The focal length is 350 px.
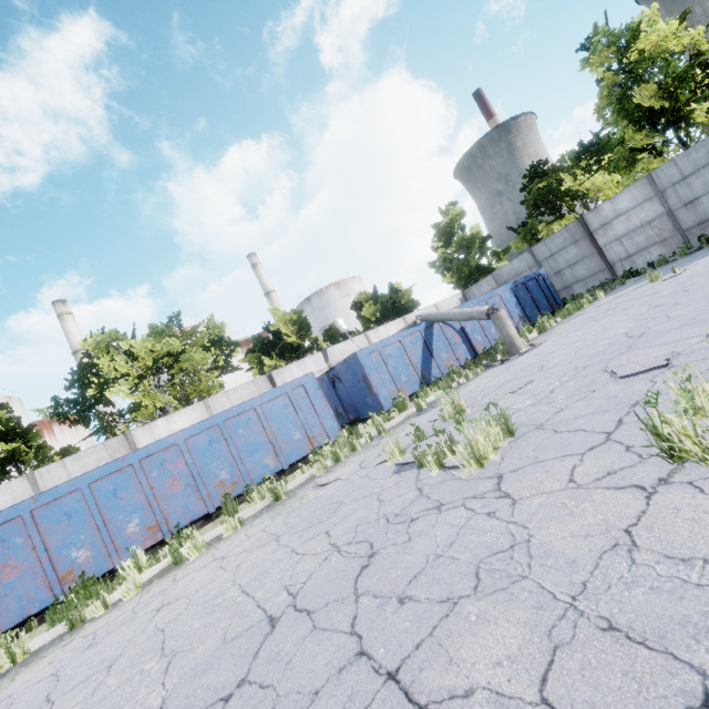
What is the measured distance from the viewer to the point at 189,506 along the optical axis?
828 cm

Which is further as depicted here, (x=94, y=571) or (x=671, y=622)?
(x=94, y=571)

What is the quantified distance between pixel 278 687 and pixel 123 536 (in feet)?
24.0

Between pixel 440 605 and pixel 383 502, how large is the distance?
2129mm

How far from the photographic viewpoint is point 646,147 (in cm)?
1569

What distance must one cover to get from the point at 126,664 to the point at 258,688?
221 cm

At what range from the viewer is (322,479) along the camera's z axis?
22.2 ft

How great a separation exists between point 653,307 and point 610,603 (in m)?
8.26

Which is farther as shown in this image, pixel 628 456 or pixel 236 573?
pixel 236 573

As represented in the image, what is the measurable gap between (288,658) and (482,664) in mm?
1379

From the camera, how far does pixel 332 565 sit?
10.9 feet

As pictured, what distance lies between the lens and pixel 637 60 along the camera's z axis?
1616cm

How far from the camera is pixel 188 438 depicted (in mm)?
8680

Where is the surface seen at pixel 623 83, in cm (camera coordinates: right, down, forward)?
(1144, -1154, 1510)

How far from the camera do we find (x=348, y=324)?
55938 millimetres

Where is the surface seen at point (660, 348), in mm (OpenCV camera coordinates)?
(4121, -82, 4770)

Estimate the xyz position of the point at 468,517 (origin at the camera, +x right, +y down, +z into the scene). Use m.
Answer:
(0.95, 1.37, 2.97)

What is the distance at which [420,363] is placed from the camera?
1232 centimetres

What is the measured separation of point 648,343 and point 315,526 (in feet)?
17.9

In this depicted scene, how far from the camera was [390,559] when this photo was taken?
115 inches

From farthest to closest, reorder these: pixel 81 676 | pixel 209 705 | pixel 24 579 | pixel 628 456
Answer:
pixel 24 579 > pixel 81 676 > pixel 628 456 > pixel 209 705

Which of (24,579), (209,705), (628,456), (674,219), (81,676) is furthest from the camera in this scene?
(674,219)

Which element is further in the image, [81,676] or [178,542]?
[178,542]
